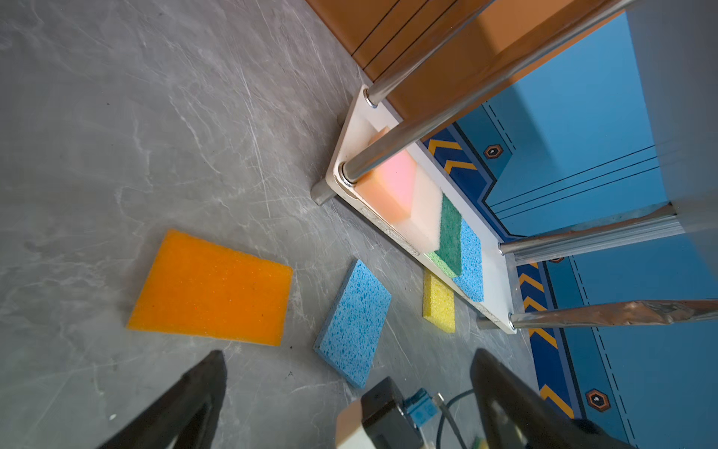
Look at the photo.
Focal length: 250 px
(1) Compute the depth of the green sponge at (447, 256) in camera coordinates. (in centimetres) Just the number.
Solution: 36.0
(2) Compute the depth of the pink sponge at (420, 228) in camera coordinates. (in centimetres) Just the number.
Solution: 31.9
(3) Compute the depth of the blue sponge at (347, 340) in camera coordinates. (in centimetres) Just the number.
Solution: 28.3
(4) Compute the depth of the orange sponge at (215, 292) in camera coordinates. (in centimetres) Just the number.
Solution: 20.7
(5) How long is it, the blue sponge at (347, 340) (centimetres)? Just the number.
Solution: 11.8
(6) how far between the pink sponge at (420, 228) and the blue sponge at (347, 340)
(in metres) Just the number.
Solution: 0.153
